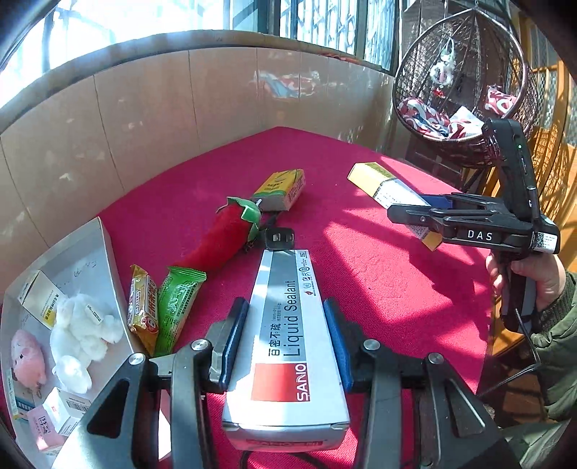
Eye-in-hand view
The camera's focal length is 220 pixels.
**Please compute the straight-line distance between point 333,250 and point 212,100.
1) 42 centimeters
2) 25 centimeters
3) 116 centimeters
4) 70 centimeters**
1

**I want to know how far point 212,100 is from the camera.
1) 20 centimeters
2) 40 centimeters**
2

**Which has the larger distance to the camera, point 362,216 or point 333,250?
1) point 333,250
2) point 362,216**
2

**Is the gap between the camera and point 311,81 smaller than 30 centimeters?
1) Yes
2) No**
2

**What is the range offset of point 375,262 behind point 378,351?
1) 8 centimeters
2) 18 centimeters**
2

